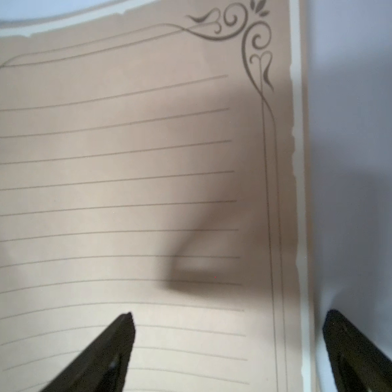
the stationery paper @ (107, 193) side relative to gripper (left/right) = Left
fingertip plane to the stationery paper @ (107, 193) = 3.6 centimeters
